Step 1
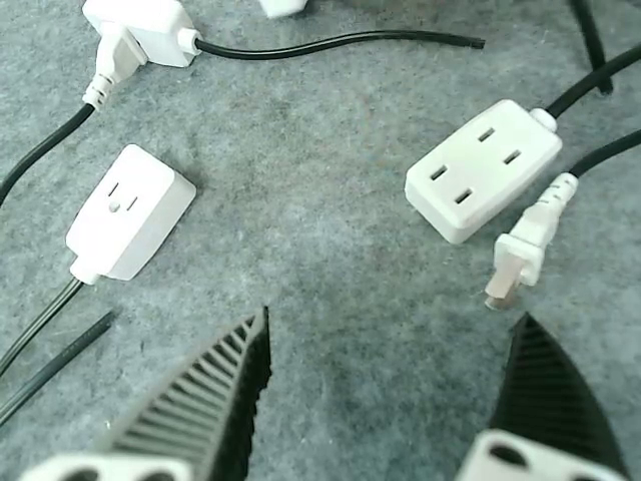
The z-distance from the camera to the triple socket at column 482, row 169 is fourteen centimetres.
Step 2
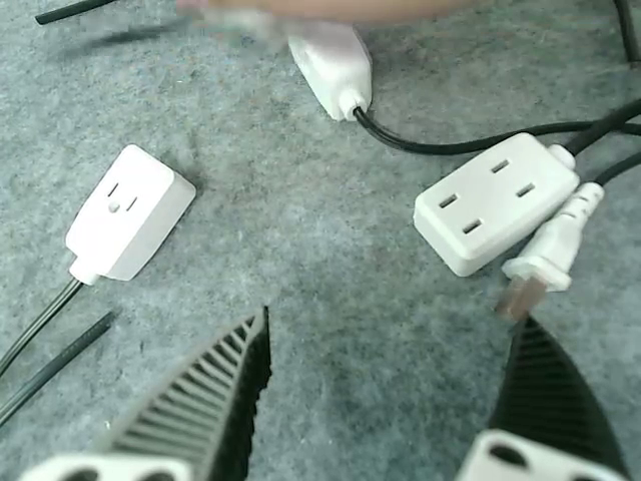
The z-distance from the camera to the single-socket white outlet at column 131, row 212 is sixteen centimetres.
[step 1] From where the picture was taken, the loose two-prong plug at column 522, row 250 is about thirteen centimetres away.
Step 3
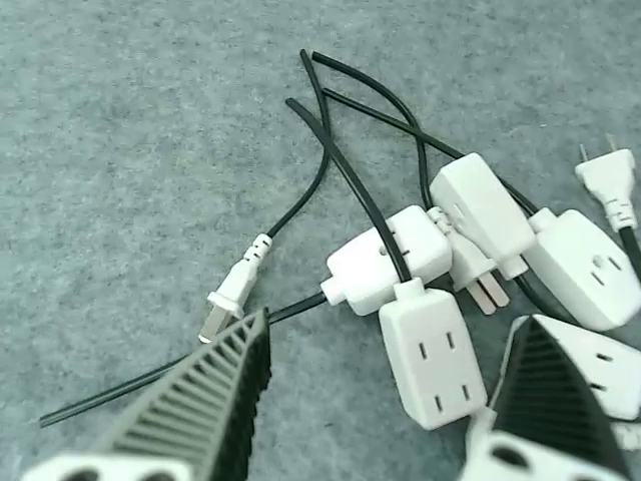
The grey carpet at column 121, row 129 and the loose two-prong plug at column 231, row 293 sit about ten centimetres from each other.
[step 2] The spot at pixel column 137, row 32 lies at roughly twenty-one centimetres from the camera.
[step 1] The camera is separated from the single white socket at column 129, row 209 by sixteen centimetres.
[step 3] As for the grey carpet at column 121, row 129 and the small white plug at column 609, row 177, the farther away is the grey carpet.
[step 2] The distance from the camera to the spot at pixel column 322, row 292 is fifteen centimetres.
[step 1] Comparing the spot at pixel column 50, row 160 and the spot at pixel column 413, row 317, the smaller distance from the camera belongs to the spot at pixel column 413, row 317.
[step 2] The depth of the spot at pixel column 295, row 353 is fifteen centimetres.
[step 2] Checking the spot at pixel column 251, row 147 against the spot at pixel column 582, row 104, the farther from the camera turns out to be the spot at pixel column 251, row 147.
